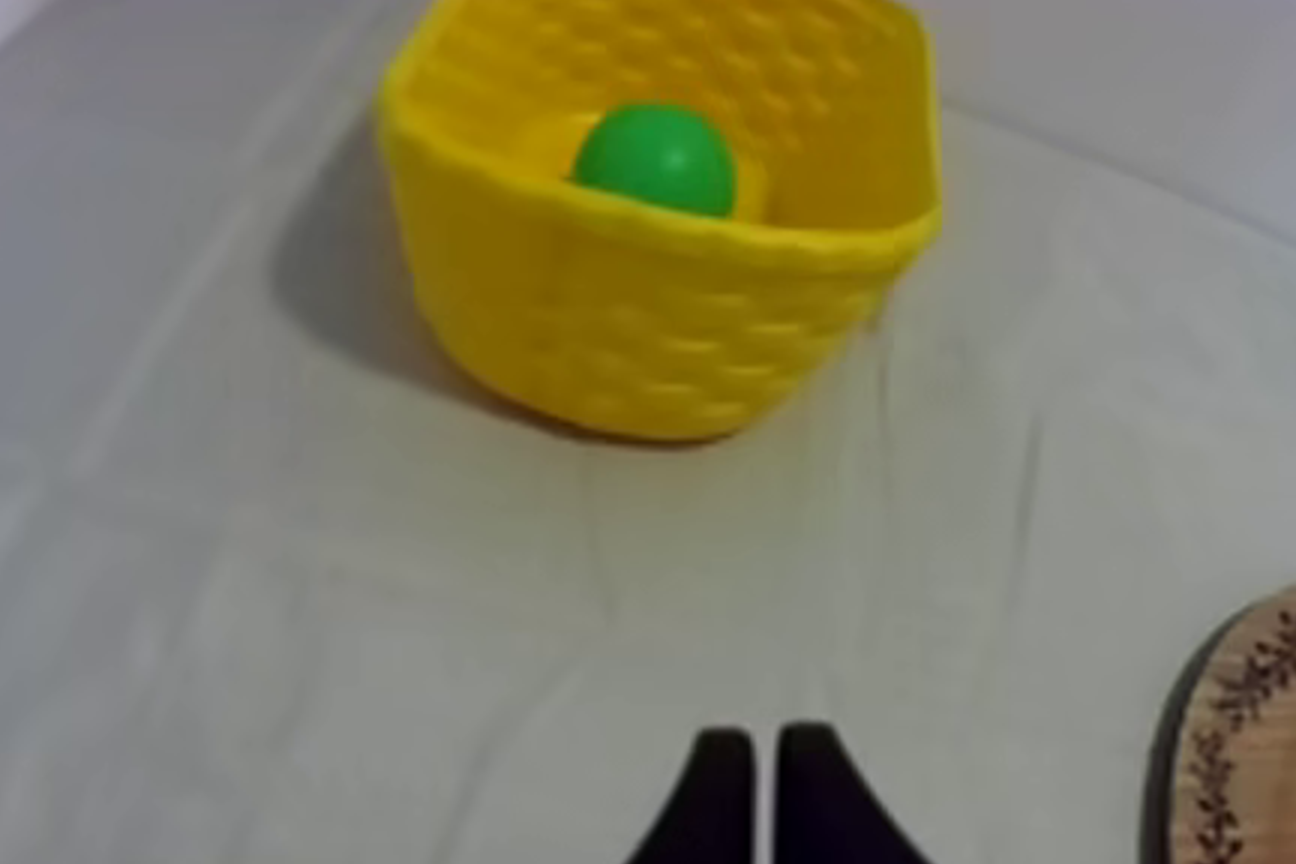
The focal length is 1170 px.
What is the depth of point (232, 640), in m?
0.353
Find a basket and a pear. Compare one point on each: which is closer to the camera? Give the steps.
Basket: at (643, 301), depth ≈ 36.6 cm
Pear: at (655, 160), depth ≈ 43.2 cm
Comparison: 36.6 < 43.2
Answer: basket
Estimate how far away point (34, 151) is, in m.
0.462
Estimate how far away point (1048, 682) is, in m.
0.420
